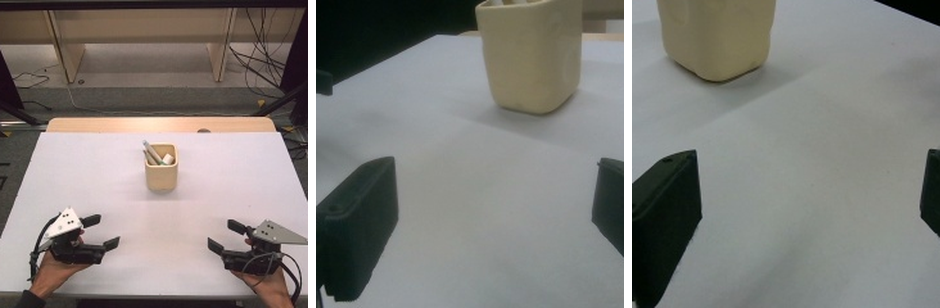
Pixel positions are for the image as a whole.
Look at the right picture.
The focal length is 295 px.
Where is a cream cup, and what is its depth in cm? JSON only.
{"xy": [716, 26], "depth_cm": 22.3}
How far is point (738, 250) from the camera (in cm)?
15.8
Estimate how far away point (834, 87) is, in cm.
30.1
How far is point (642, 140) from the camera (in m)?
0.20
